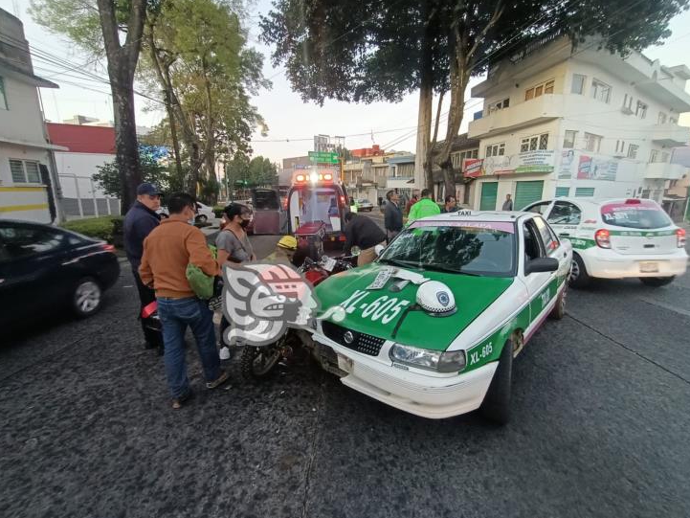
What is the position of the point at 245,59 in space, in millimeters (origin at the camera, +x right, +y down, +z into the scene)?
(-6494, -12981, 20052)

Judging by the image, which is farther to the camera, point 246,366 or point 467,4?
point 467,4

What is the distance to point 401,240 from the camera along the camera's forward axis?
3.71 meters

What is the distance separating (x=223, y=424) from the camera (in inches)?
96.9

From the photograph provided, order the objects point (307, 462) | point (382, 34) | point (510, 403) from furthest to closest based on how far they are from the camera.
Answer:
point (382, 34), point (510, 403), point (307, 462)

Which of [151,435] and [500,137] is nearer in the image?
[151,435]

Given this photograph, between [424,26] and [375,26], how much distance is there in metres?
2.31

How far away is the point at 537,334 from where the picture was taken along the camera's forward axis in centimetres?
394

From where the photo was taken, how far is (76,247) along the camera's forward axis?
4472mm

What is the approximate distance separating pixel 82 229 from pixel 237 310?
8.57m

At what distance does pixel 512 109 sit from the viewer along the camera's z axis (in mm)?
18347

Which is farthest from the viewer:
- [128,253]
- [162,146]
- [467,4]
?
[162,146]

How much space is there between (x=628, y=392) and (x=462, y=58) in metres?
13.1

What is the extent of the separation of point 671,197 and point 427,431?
3674cm

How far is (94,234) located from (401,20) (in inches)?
579

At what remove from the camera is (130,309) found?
194 inches

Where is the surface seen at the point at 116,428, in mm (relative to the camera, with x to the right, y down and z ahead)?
(-1810, 1342, 2436)

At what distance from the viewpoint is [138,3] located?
9.15 m

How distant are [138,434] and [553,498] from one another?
114 inches

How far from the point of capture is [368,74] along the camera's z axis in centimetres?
1684

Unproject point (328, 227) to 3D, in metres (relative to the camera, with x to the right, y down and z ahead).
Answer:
(-0.48, -0.93, 9.03)

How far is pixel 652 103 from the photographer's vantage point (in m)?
22.8

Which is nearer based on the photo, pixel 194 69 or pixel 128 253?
pixel 128 253
